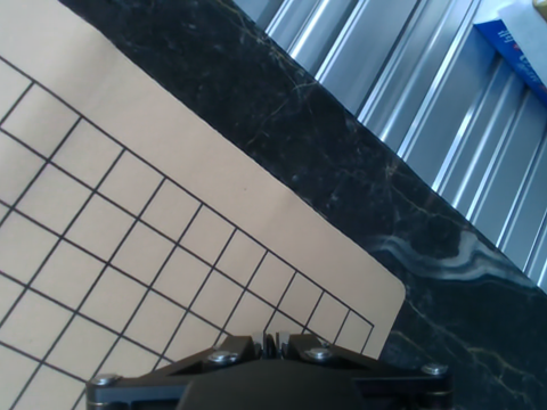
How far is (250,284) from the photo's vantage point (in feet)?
0.882

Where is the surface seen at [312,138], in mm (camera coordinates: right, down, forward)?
(22, -38, 289)

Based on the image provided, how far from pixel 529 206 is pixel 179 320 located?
291mm

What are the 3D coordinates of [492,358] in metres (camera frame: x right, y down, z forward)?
(0.160, 0.112, 0.377)

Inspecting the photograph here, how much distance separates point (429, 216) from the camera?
1.113 ft

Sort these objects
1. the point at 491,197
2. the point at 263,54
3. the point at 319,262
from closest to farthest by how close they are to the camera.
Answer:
the point at 263,54 < the point at 319,262 < the point at 491,197

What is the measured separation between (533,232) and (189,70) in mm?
301

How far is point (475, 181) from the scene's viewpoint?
36.4 cm

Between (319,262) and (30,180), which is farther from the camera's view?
(319,262)

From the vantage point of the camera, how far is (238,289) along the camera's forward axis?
0.265 m

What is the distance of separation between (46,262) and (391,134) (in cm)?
20.9

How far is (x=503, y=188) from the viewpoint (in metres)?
0.381

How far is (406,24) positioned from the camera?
32.6 centimetres

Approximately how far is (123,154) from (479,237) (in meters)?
0.257

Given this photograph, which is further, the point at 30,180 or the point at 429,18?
the point at 429,18

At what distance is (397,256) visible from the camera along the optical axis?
32.5 cm

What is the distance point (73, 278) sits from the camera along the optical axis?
8.77 inches

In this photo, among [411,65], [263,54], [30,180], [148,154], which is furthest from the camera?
[411,65]

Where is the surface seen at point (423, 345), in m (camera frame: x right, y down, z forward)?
(0.098, 0.092, 0.338)

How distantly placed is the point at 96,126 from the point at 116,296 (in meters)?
0.076

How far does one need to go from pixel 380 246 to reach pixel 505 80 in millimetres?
171

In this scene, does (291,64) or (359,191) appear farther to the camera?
(359,191)

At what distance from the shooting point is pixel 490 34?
1.178 ft
